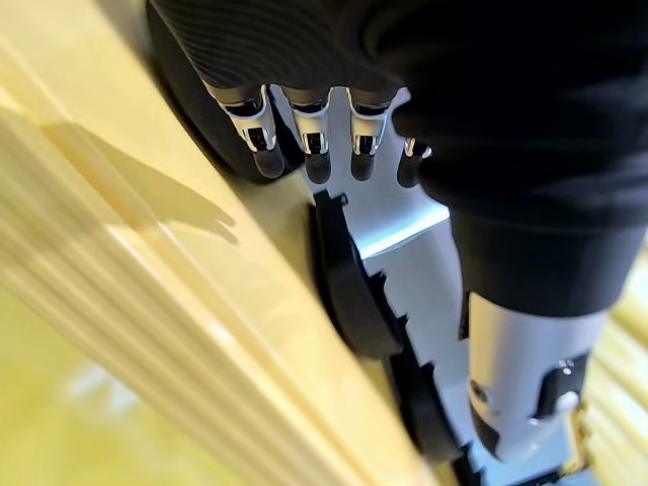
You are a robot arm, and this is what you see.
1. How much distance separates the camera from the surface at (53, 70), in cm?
~11.0 cm
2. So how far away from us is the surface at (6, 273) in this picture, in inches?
~3.9 in
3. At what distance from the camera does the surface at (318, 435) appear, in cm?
~15.2 cm
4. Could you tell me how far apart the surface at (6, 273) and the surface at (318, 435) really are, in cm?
~13.5 cm
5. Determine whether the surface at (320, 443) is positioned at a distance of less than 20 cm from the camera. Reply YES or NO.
YES
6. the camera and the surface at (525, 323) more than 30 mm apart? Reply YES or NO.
YES
